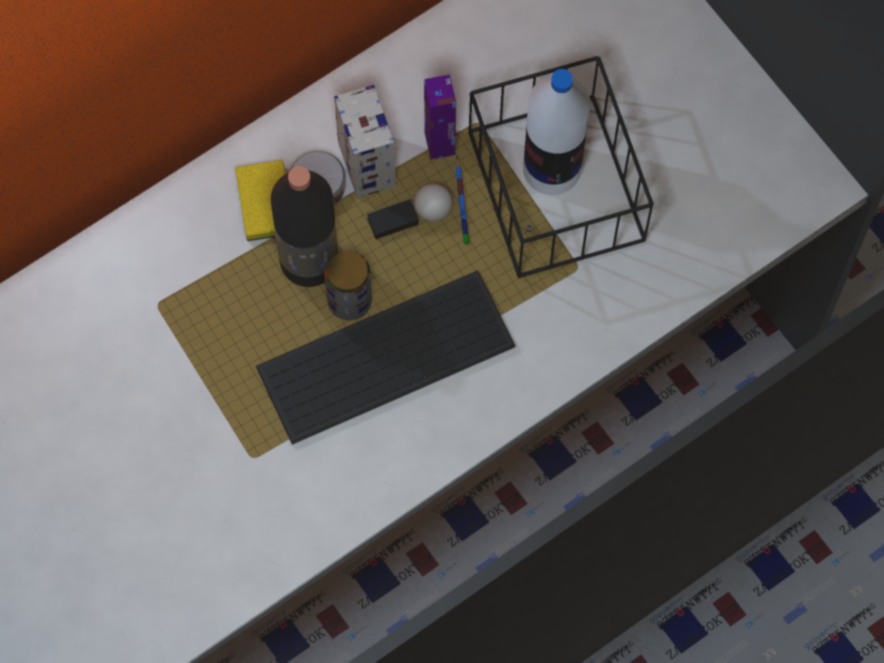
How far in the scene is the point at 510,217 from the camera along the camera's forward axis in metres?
3.665

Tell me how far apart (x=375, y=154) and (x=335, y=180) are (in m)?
0.121

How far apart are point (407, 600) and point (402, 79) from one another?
38.16 inches

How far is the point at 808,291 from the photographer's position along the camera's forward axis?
4.276 meters

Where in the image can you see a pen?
(462,203)

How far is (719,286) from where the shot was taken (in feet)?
12.342

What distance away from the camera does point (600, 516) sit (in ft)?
11.070

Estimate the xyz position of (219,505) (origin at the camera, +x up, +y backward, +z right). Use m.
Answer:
(-0.250, -3.643, -0.319)

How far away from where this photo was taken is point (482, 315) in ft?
12.226

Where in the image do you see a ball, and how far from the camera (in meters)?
[432,202], 3.746 meters

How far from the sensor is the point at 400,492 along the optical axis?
3.651 m

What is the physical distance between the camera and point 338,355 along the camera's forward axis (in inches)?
145.81

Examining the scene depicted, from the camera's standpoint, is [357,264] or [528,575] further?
[357,264]

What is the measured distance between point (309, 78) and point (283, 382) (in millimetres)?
824

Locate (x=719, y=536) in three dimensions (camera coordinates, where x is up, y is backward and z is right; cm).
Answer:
(-33.4, -412.8, 45.2)

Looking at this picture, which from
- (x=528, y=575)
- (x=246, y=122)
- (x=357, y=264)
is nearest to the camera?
(x=528, y=575)

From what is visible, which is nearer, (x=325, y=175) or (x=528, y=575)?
(x=528, y=575)

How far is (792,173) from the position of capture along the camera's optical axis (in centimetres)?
382.5

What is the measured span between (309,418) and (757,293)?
1142mm
